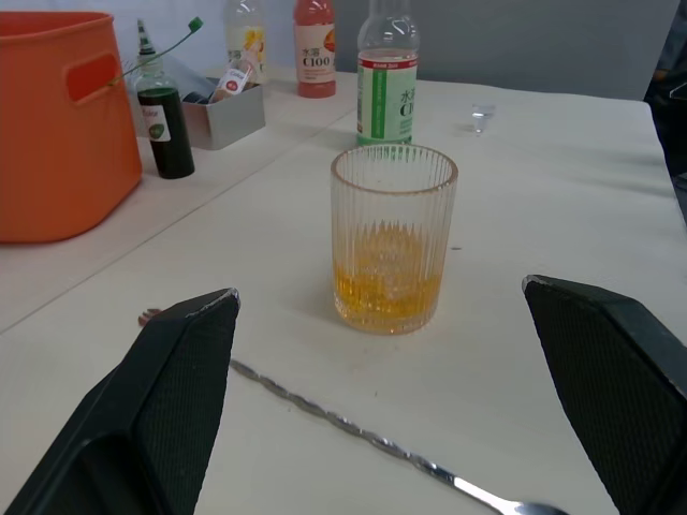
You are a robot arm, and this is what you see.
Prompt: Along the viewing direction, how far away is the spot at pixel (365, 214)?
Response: 214 mm

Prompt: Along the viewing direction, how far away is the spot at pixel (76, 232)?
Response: 344 mm

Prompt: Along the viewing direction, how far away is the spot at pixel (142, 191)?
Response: 416 mm

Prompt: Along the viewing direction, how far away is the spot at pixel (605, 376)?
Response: 71 mm

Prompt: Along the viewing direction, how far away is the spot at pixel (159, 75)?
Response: 392 mm

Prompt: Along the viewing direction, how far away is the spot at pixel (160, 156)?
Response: 417 mm

